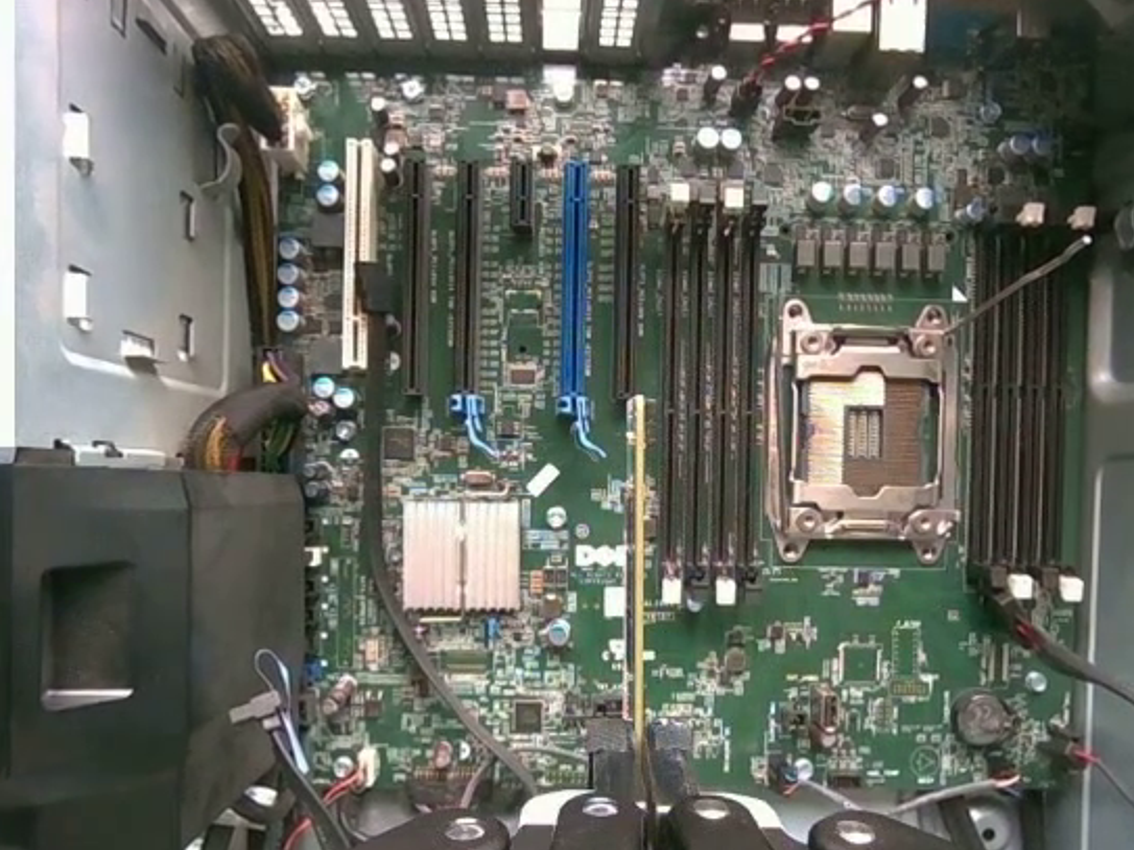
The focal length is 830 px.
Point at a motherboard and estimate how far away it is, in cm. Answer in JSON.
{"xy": [715, 470], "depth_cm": 32.2}
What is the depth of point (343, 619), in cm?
32.2
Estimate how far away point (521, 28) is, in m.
0.298
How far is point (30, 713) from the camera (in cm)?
17.6
